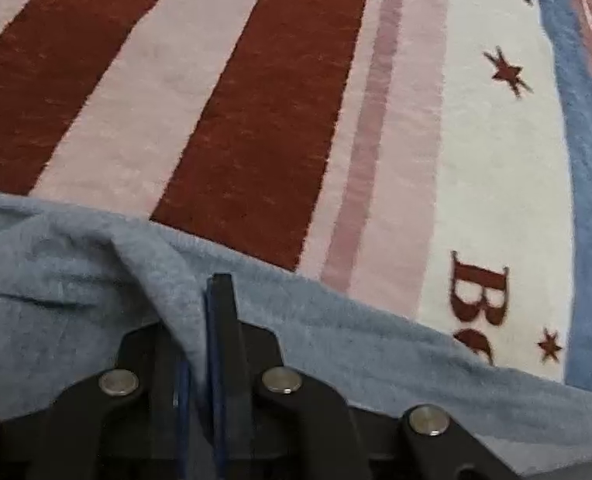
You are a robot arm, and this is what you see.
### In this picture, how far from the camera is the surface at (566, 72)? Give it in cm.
41.4 centimetres

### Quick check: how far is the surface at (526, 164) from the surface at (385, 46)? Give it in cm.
14.2 centimetres

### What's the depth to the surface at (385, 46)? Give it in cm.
32.1 centimetres

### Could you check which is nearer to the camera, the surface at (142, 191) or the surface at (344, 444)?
The surface at (344, 444)

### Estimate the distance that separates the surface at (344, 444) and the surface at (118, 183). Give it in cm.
18.8 centimetres

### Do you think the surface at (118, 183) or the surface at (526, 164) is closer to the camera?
The surface at (118, 183)

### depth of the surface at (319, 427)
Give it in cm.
7.4 centimetres

